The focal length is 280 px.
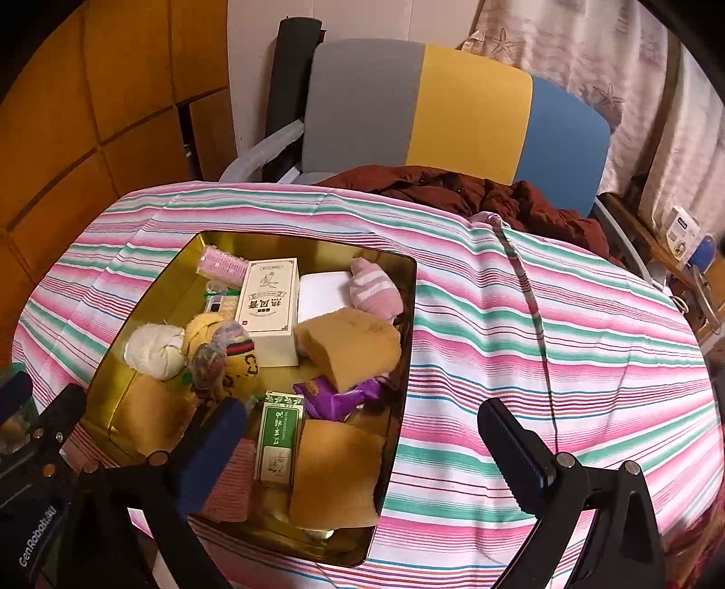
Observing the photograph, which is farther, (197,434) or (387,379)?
(387,379)

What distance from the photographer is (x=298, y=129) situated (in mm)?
780

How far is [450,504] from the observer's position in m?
0.179

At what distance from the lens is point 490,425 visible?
91mm

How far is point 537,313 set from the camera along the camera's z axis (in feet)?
0.986

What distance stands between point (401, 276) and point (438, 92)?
78.3cm

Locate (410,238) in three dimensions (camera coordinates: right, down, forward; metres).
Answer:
(0.070, -0.111, 0.378)

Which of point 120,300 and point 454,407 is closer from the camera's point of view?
point 454,407

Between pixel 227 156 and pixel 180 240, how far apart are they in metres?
1.065

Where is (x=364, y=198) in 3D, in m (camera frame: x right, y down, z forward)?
(0.007, -0.202, 0.444)

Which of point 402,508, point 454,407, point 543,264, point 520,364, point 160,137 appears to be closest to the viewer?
point 402,508

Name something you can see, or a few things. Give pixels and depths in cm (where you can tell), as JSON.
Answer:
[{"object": "purple wrapper", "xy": [335, 401], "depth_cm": 20.2}, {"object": "pink striped sock", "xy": [376, 290], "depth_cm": 24.7}, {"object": "striped tablecloth", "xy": [567, 326], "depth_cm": 30.9}, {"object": "dark red jacket", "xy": [476, 195]}, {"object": "white block", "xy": [322, 290], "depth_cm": 28.4}]

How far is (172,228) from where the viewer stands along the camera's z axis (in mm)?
386

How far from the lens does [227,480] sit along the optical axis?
0.479ft

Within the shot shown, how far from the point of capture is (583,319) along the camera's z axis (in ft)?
1.060

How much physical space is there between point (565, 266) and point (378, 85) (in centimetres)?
77.8

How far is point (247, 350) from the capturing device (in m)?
0.186

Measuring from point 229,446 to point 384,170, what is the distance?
0.713 meters
